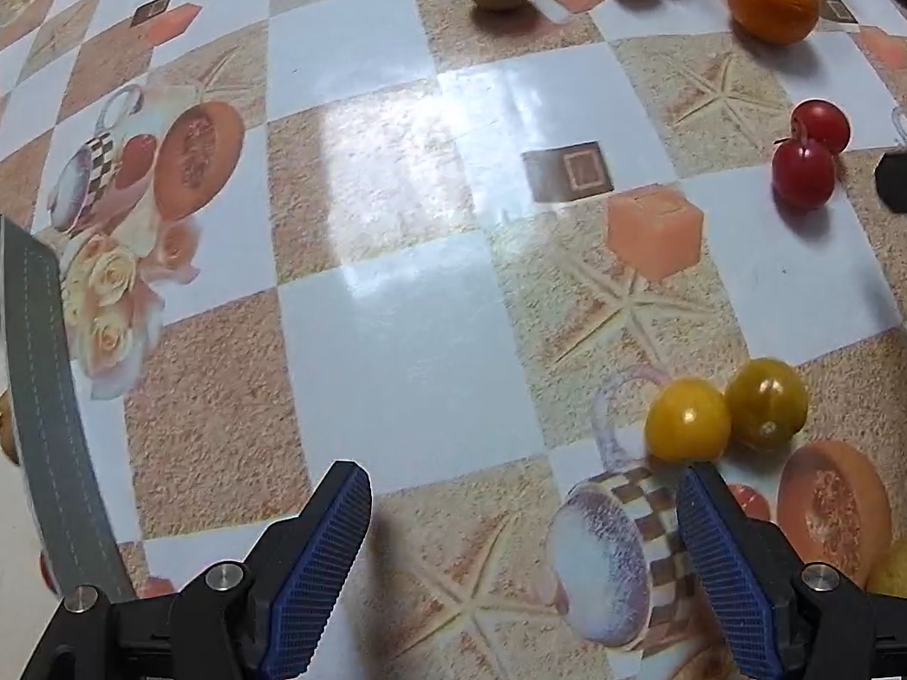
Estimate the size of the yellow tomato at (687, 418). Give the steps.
True span ≈ 2.0 cm
Edge pixels: (687, 378), (687, 460)
Apparent span = 460 − 378 = 82 px
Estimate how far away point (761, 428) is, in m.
0.12
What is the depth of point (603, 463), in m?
0.13
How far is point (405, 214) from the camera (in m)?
0.15
